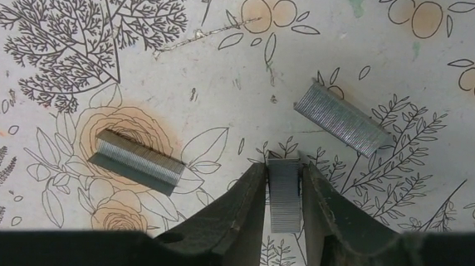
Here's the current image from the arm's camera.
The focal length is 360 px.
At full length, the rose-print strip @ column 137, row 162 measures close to 0.035 metres.
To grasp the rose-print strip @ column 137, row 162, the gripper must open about 0.015 metres.
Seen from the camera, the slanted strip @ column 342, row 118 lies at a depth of 0.135 metres.
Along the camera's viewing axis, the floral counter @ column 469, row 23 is 0.128 metres out.
